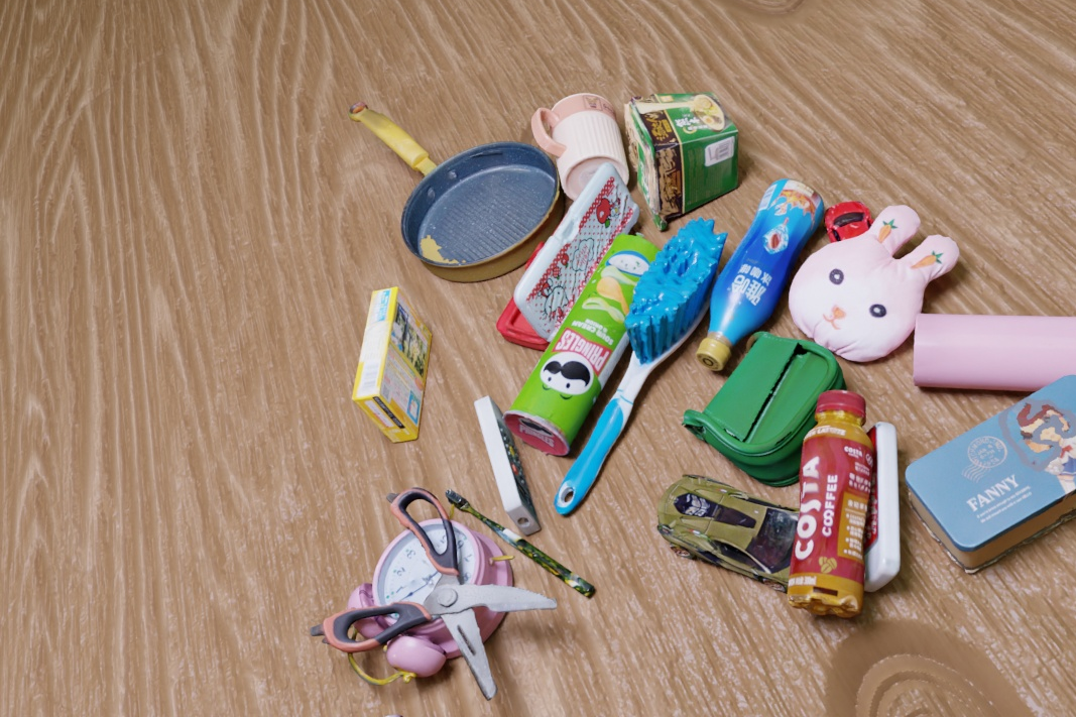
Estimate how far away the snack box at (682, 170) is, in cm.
102.3
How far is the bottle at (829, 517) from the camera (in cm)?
73.5
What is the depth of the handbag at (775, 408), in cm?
83.3
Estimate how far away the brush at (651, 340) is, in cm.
88.8
